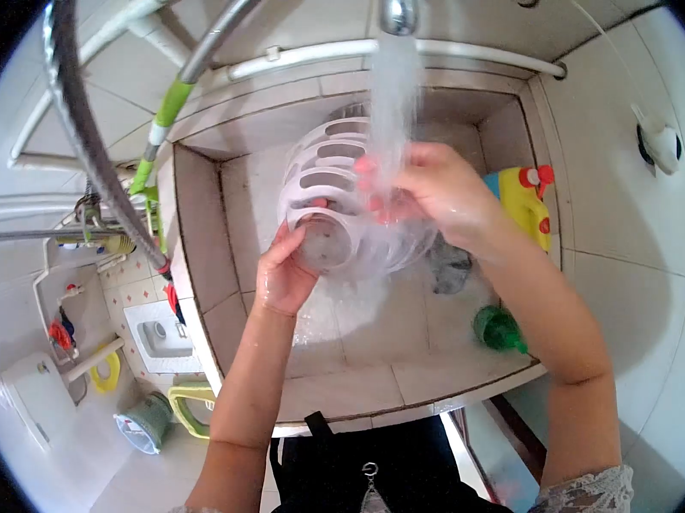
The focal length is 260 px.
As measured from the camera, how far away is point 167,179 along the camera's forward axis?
351mm

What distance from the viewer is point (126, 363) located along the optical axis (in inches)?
42.38

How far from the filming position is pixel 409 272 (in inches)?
21.28

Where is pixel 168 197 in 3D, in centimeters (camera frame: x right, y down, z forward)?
(-28.5, -9.8, 35.4)

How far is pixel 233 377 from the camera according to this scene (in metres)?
0.263

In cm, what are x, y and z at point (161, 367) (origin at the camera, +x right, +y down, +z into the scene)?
(-99.1, 58.4, 108.2)

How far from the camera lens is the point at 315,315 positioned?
557 millimetres

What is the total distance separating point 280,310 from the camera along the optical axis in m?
0.293

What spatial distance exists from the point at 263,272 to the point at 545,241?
396 mm

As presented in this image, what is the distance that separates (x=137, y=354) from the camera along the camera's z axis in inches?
42.66

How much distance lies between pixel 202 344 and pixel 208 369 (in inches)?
1.87

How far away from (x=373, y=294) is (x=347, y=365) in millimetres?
179

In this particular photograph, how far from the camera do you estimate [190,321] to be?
38.1 cm

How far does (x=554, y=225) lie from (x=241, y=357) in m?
0.539

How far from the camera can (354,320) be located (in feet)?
1.828

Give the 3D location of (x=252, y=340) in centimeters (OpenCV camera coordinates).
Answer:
(-10.5, 9.5, 28.1)
